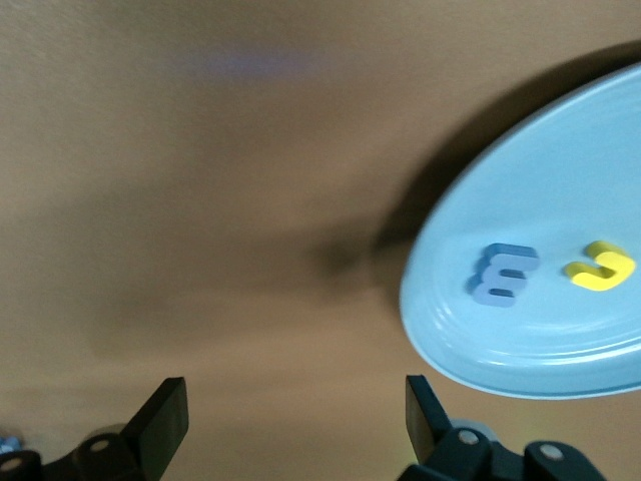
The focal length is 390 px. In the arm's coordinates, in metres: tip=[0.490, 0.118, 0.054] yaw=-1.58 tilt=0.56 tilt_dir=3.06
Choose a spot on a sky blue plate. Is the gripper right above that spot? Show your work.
Sky blue plate: at (553, 189)
Spot straight below the gripper: (306, 283)
Error right in the image ≈ 0.109 m
Error up in the image ≈ 0.063 m
Image right, in the arm's axes = (cos(yaw), sin(yaw)) = (cos(-1.58), sin(-1.58)) = (-0.009, -1.000)
Image up, in the arm's axes = (-sin(yaw), cos(yaw)) = (1.000, -0.009)
Move = error right × image right + error up × image up = 0.109 × (-0.009, -1.000) + 0.063 × (1.000, -0.009) = (0.062, -0.110) m
New position = tip + move = (0.490, 0.118) + (0.062, -0.110) = (0.552, 0.008) m
Length of the move = √(0.062² + (-0.110)²) = 0.126 m
Lined up (within 0.02 m)? 0.126 ≥ 0.02, so no
